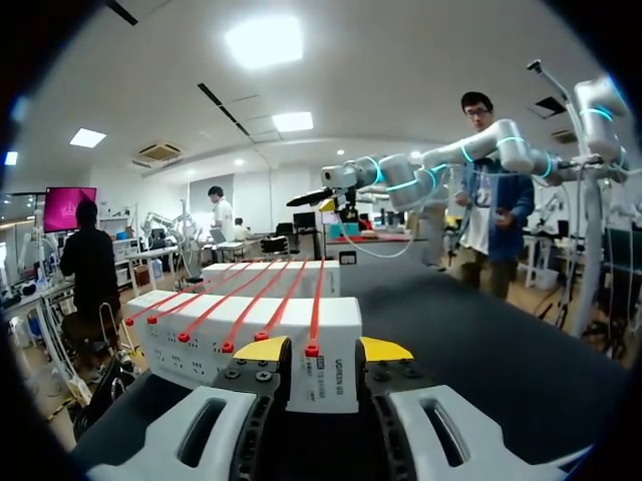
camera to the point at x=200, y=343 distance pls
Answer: 16.4 centimetres
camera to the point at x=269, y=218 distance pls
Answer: 538.2 centimetres
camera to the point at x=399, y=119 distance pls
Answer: 285.9 centimetres
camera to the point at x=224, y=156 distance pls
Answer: 377.5 centimetres
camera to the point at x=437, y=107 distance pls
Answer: 226.4 centimetres
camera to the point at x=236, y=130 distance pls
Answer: 295.2 centimetres
